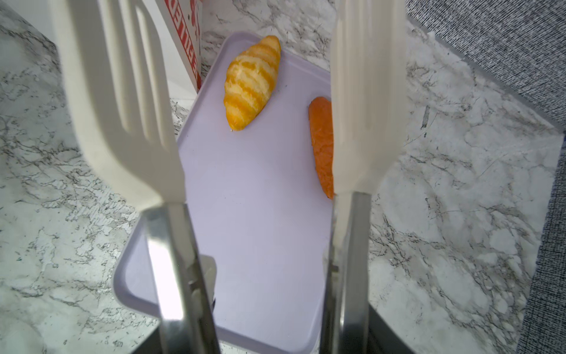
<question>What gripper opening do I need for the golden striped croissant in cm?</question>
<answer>6.5 cm or so.</answer>
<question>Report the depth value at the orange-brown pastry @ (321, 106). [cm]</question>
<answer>28.5 cm or so.</answer>
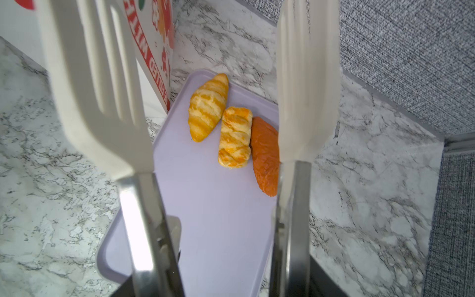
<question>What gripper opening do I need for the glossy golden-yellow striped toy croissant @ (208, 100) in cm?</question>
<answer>6.4 cm or so.</answer>
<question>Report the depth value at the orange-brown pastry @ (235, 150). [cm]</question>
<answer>29.7 cm or so.</answer>
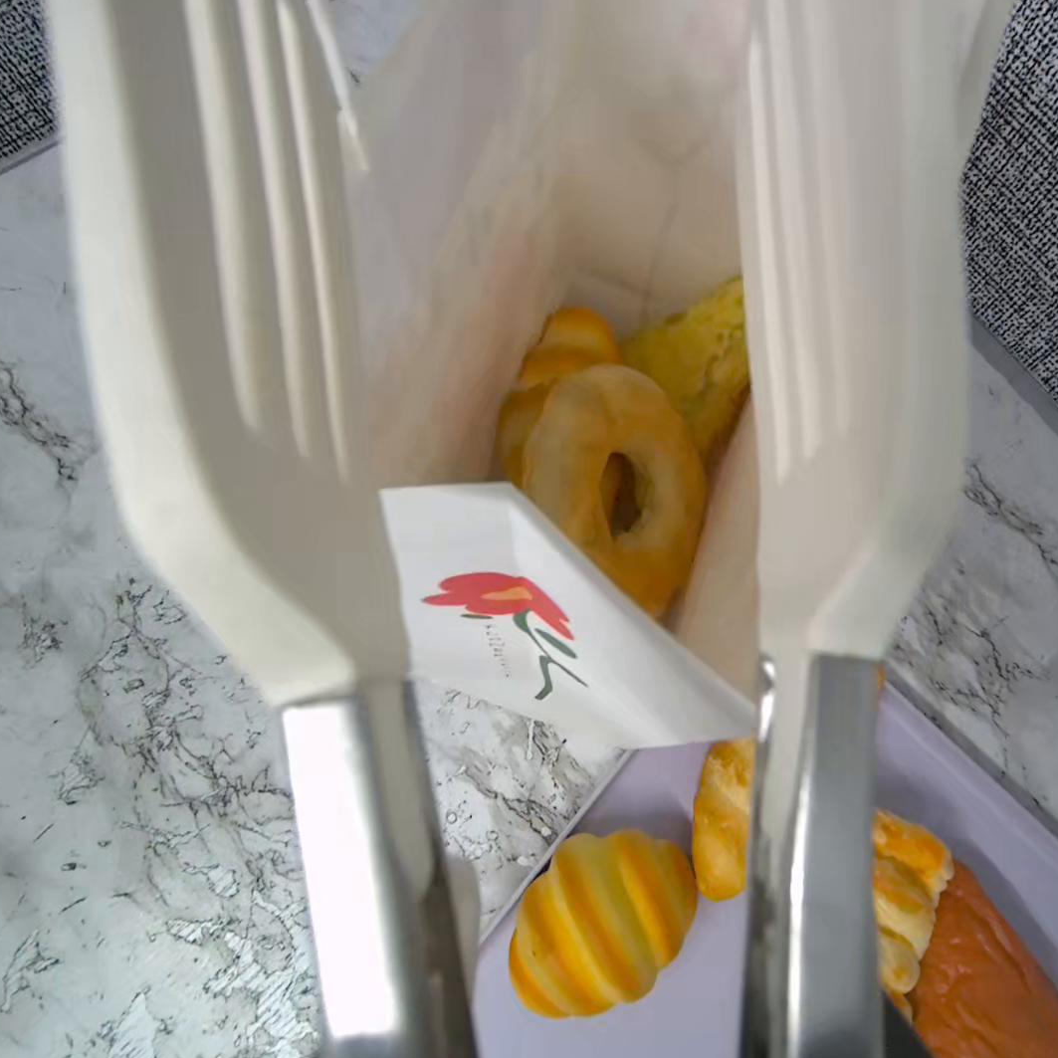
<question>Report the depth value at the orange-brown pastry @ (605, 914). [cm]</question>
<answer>28.5 cm or so.</answer>
